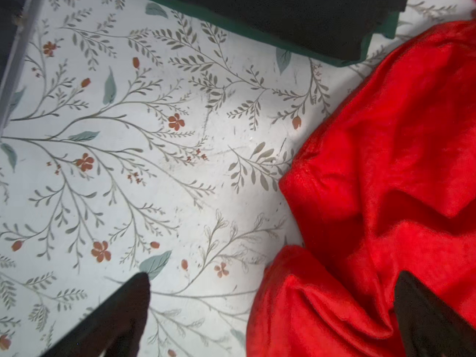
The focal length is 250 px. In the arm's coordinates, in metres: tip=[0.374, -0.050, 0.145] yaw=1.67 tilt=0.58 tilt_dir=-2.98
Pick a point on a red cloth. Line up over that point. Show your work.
Red cloth: at (458, 179)
Spot straight below the gripper: (273, 224)
Gap right in the image ≈ 0.136 m
Gap up in the image ≈ 0.036 m
Image right, in the arm's axes = (cos(yaw), sin(yaw)) = (cos(1.67), sin(1.67)) = (-0.099, 0.995)
Image up, in the arm's axes = (-sin(yaw), cos(yaw)) = (-0.995, -0.099)
Move = gap right × image right + gap up × image up = 0.136 × (-0.099, 0.995) + 0.036 × (-0.995, -0.099) = (-0.049, 0.132) m
Goal = tip + move = (0.374, -0.050) + (-0.049, 0.132) = (0.325, 0.082) m
Length of the move = √((-0.049)² + 0.132²) = 0.141 m
Already lined up (within 0.02 m)? 0.141 ≥ 0.02, so no
